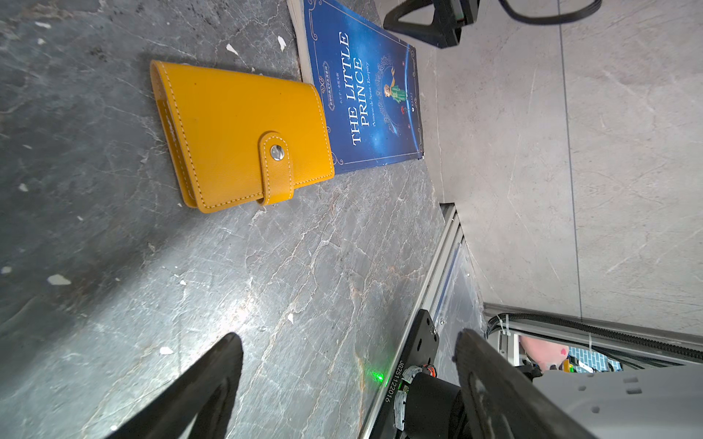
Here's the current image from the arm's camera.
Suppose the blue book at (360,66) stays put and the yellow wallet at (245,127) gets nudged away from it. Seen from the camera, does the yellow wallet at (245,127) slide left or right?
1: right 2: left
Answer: 2
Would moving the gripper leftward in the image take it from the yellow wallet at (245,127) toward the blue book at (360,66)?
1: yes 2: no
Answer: 2
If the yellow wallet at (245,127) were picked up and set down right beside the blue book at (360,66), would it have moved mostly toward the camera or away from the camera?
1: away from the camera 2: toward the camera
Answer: 1
